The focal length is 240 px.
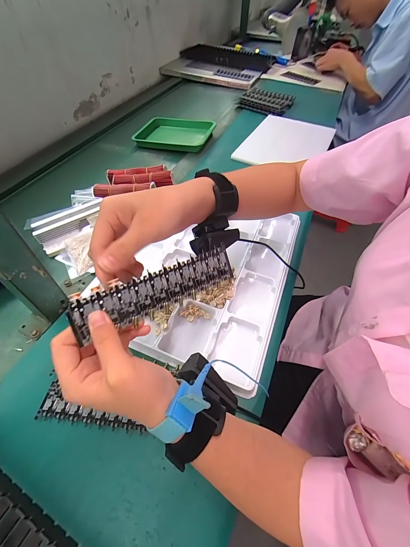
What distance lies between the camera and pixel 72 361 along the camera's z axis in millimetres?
187

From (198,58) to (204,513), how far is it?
1521mm

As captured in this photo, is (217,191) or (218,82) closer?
(217,191)

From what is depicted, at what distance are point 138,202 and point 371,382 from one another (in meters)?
0.268

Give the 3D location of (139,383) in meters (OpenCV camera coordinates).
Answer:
(-0.049, 0.082, 0.181)

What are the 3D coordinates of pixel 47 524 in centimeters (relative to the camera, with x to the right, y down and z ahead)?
(-14.6, 23.3, 22.5)

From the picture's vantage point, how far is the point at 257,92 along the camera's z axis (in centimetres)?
87.1

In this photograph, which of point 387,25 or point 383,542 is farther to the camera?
point 387,25

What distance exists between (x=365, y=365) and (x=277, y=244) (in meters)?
0.266

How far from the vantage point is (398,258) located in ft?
0.712

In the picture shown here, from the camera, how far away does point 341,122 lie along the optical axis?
3.701 feet

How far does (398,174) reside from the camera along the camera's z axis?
0.231 meters

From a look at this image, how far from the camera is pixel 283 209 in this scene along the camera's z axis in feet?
1.145

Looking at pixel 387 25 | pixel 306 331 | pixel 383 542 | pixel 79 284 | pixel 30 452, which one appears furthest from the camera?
pixel 387 25

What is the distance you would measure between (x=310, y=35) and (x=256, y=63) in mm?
312

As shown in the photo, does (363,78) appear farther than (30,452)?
Yes

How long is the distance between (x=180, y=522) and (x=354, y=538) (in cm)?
15.0

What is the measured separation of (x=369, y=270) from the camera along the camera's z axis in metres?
0.247

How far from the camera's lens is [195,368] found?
0.845ft

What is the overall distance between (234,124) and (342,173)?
2.036 feet

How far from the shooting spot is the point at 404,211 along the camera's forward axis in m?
0.230

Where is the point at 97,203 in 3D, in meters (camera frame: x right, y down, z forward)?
(-0.218, -0.141, 0.493)

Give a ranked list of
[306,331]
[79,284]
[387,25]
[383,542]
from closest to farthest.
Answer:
[383,542] < [79,284] < [306,331] < [387,25]
